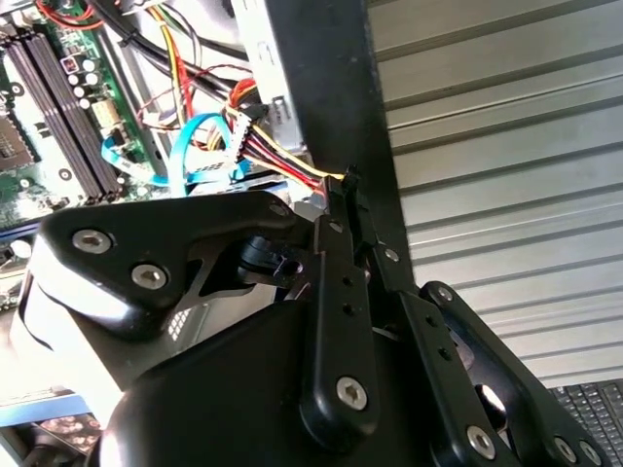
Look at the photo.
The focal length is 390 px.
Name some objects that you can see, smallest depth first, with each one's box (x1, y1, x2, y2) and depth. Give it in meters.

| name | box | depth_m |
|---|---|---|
| blue cable | [168, 113, 231, 198] | 0.182 |
| blue cable | [101, 138, 227, 188] | 0.283 |
| green circuit board | [0, 8, 154, 233] | 0.345 |
| black computer keyboard | [551, 380, 623, 467] | 0.565 |

